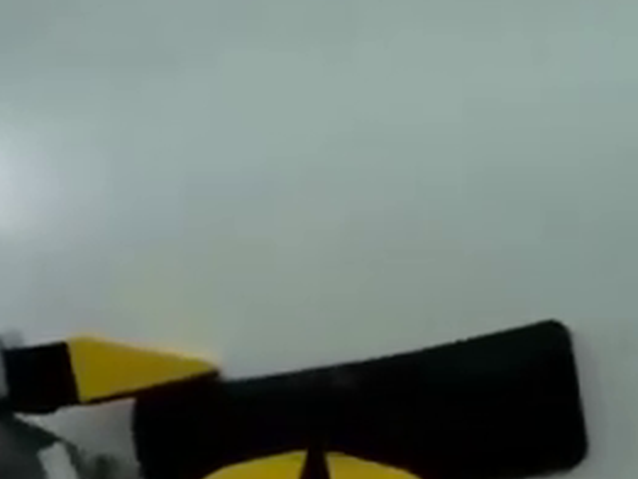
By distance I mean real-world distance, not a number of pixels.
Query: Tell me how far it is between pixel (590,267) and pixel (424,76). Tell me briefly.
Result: Roughly 7.6 centimetres in a straight line.
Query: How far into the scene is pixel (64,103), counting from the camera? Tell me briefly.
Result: Approximately 26.0 centimetres.
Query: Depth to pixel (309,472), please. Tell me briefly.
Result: 10.9 centimetres, roughly.
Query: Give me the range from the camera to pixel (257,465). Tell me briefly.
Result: About 10.8 centimetres from the camera.
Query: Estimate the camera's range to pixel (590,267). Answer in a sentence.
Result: It's about 12.2 centimetres away.
